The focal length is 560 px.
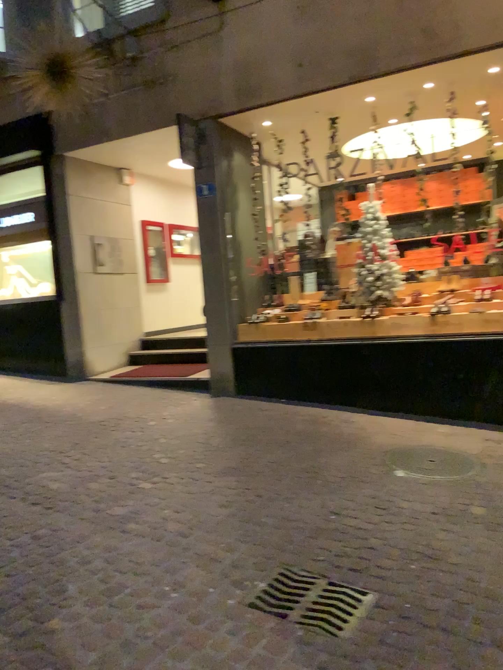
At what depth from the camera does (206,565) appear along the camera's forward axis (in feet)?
8.99

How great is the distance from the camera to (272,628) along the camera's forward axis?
7.47 feet

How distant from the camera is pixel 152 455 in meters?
4.32

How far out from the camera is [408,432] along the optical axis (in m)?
4.95

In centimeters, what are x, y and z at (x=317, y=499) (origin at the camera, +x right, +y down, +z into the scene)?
(42, 108, 349)

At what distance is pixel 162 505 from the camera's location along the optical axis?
3424 millimetres

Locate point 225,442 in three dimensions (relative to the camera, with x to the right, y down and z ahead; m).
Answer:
(-0.21, 0.96, 4.66)

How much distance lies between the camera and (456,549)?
2.86m

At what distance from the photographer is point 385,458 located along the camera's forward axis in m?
4.23

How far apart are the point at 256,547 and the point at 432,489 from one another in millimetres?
1352

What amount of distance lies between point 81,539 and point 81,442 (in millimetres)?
1717

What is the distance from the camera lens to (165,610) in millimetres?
2369

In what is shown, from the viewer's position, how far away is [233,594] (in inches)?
98.7

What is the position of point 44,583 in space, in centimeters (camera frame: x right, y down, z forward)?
(-95, 118, 256)

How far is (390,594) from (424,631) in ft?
0.85
